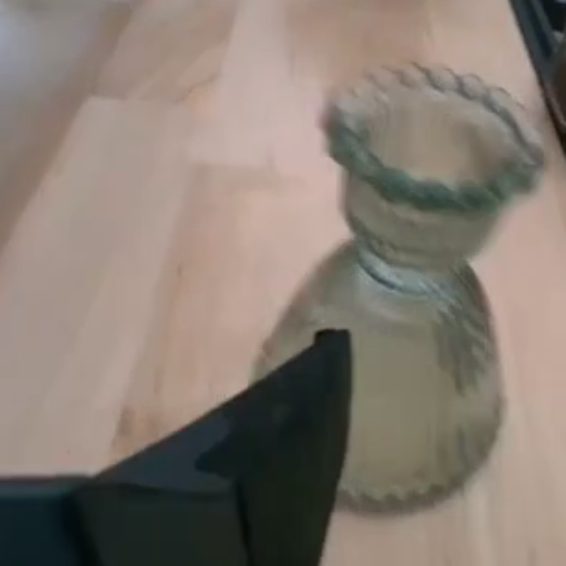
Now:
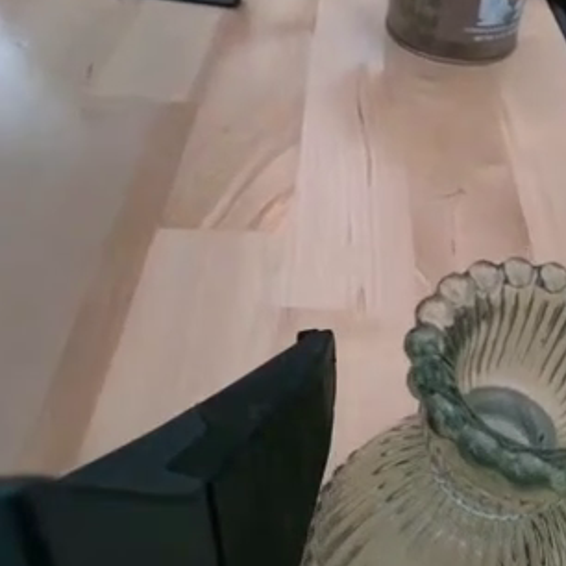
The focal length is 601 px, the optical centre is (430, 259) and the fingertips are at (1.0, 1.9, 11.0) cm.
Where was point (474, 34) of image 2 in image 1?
out of view
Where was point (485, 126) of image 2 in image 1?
[408, 36]
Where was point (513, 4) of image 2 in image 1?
out of view
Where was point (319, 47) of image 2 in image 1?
out of view
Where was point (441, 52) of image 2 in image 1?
out of view
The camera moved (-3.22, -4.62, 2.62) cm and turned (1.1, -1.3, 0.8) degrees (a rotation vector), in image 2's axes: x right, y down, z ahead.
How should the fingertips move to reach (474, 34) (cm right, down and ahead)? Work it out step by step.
Match in image 1: out of view, so can't triangulate
Depth ≈ 31.3 cm
Right of the camera = (x − centre x) × depth / focal length = (474 − 430) × 31.3 / 601 = 2.3 cm
Down from the camera = (y − centre y) × depth / focal length = (34 − 259) × 31.3 / 601 = -11.7 cm
Offset = (right, down, depth) − fingertips = (2.3, -11.7, 31.3) − (1.0, 1.9, 11.0) = (1.3, -13.6, 20.3) cm
Between the fingers? no
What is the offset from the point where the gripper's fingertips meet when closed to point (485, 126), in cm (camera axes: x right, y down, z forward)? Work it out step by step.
Match in image 1: (408, 36)
Lens distortion: small
With the camera's turn undone = (408, 36) rotated by (-1.1, 1.3, -0.8) degrees = (419, 49)
Shift in y = 49 − 126 = -77 px
Pixels from centre = 49 − 259 = -210 px
Depth = (focal length × move down − pixels from centre × move ahead) / shift = (601 × (-4.62) − (-210) × 2.62) / (-77) = (-2776.62 − (-550.2)) / (-77) = -2226.42 / (-77) = 28.9 cm
Right of the camera = (x − centre x) × depth / focal length = (485 − 430) × 28.9 / 601 = 2.6 cm
Down from the camera = (y − centre y) × depth / focal length = (126 − 259) × 28.9 / 601 = -6.4 cm
Offset = (right, down, depth) − fingertips = (2.6, -6.4, 28.9) − (1.0, 1.9, 11.0) = (1.6, -8.3, 17.9) cm
Between the fingers? no
